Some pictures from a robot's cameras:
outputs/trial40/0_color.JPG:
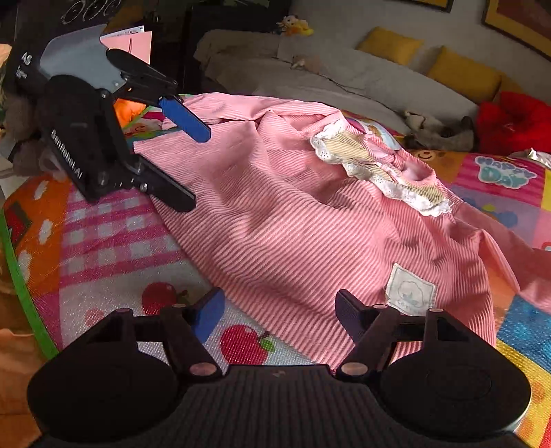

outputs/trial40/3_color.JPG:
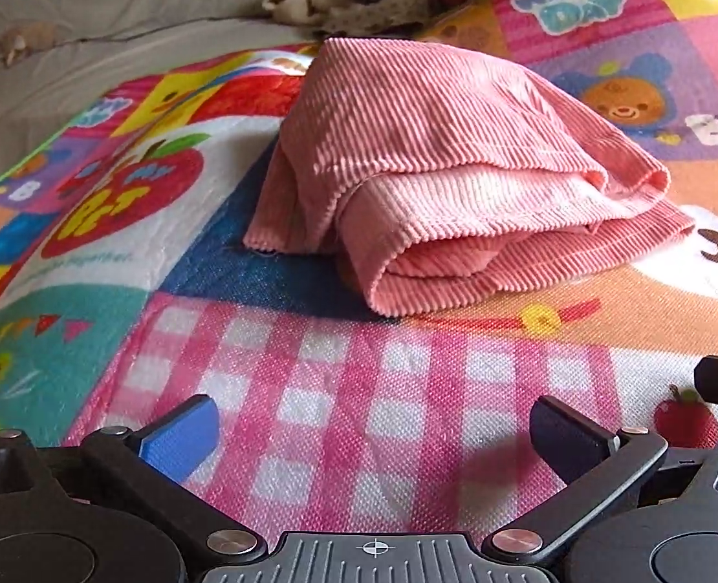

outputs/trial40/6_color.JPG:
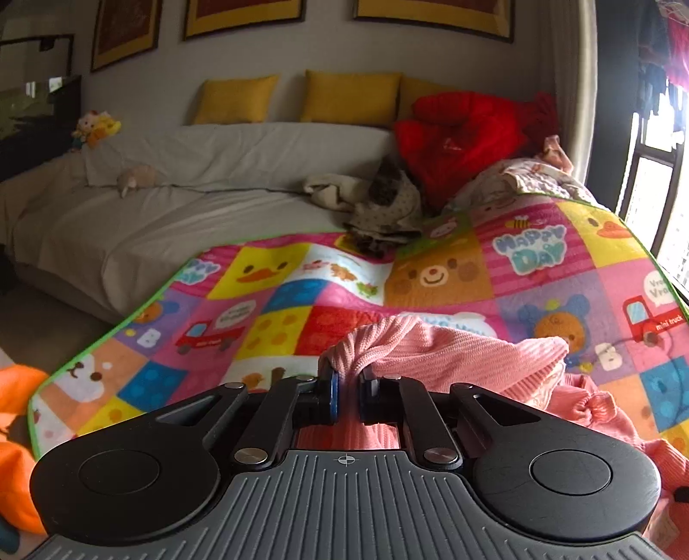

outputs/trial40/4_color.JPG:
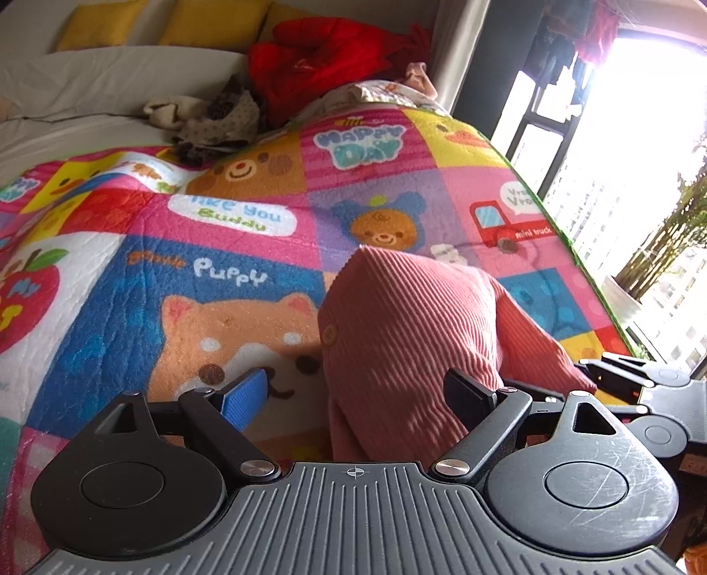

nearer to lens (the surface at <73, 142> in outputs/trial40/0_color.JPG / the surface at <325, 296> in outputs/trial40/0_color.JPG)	surface at <73, 142> in outputs/trial40/0_color.JPG
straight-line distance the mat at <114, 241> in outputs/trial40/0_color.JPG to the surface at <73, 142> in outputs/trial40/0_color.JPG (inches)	3.7
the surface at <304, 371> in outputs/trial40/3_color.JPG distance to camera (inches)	6.7
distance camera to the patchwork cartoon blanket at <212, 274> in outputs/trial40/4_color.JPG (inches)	10.0
